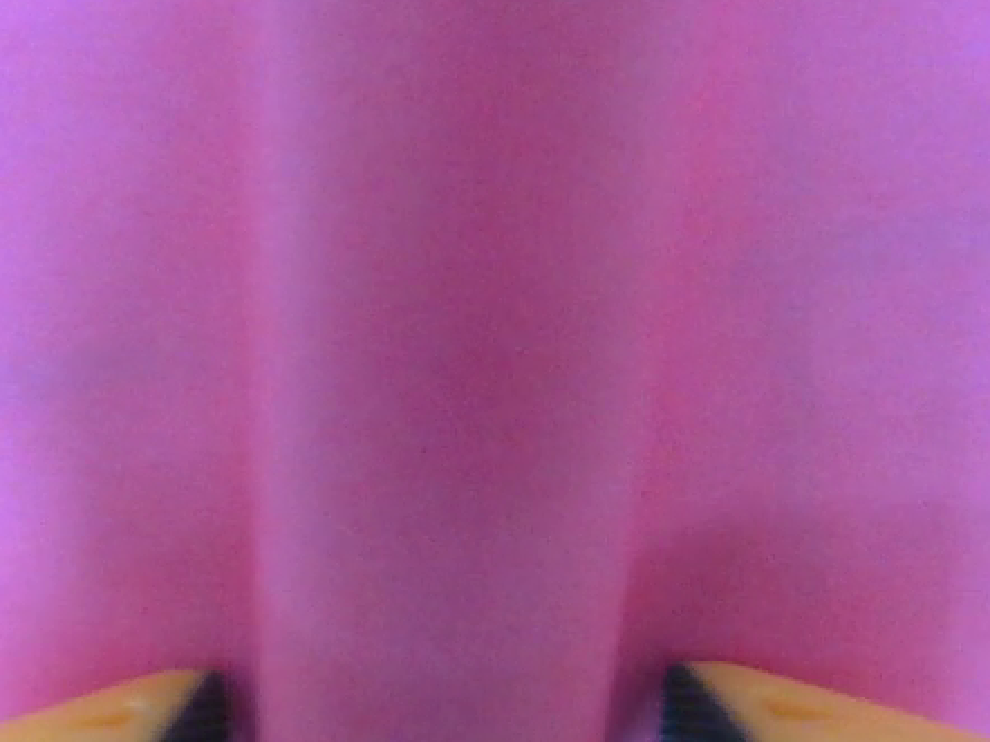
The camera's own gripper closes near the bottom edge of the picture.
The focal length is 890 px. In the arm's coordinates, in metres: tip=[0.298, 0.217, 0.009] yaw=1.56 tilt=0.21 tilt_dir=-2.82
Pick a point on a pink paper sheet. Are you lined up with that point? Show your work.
Pink paper sheet: at (1, 54)
Spot straight below the gripper: (444, 710)
Offset right in the picture ≈ -0.034 m
Offset up in the picture ≈ 0.066 m
Picture right, in the arm's axes = (cos(yaw), sin(yaw)) = (cos(1.56), sin(1.56)) = (0.011, 1.000)
Picture up, in the arm's axes = (-sin(yaw), cos(yaw)) = (-1.000, 0.011)
Move = offset right × picture right + offset up × picture up = -0.034 × (0.011, 1.000) + 0.066 × (-1.000, 0.011) = (-0.066, -0.033) m
Goal = tip + move = (0.298, 0.217) + (-0.066, -0.033) = (0.232, 0.184) m
Distance to move = √((-0.066)² + (-0.033)²) = 0.074 m
Lined up (within 0.02 m)? 0.074 ≥ 0.02, so no
